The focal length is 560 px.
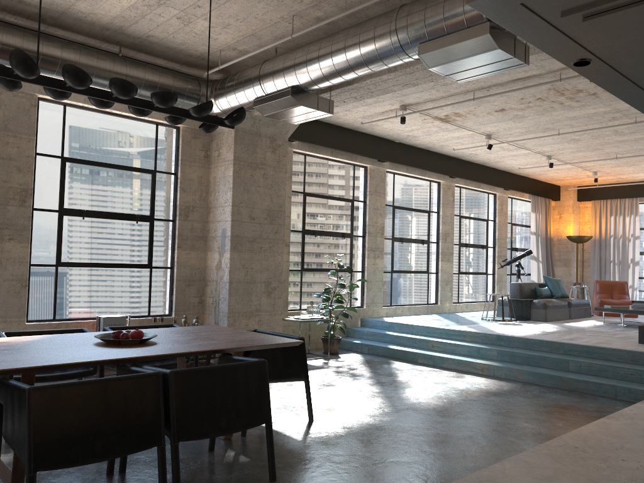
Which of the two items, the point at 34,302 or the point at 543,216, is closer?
the point at 34,302

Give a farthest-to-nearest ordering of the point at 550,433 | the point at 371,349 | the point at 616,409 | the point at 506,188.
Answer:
1. the point at 506,188
2. the point at 371,349
3. the point at 616,409
4. the point at 550,433

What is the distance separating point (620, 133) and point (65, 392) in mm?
9217

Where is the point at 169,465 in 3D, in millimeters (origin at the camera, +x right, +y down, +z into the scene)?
(-1014, 1486, 3708)

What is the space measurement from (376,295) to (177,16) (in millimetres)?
6039

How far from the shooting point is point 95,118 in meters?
6.72

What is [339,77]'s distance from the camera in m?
5.44

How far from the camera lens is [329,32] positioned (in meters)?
5.84

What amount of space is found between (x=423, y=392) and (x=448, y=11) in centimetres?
388

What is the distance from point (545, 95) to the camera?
7.26 m

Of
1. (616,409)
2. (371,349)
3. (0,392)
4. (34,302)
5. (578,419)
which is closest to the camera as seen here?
(0,392)

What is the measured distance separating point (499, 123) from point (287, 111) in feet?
13.4

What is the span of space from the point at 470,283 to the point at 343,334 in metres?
4.14

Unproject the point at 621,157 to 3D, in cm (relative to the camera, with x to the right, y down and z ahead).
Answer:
(572, -160, 1064)

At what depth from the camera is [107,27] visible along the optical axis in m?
5.89

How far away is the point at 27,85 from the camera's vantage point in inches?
240

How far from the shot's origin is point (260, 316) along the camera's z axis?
758 cm

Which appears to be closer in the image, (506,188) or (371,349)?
(371,349)

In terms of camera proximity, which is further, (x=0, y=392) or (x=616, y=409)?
(x=616, y=409)

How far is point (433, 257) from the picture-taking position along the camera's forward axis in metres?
11.4

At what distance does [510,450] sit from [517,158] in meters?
8.34

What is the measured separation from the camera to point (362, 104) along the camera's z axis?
7939 millimetres

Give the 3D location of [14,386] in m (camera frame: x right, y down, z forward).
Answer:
(-1.54, 0.73, 2.80)
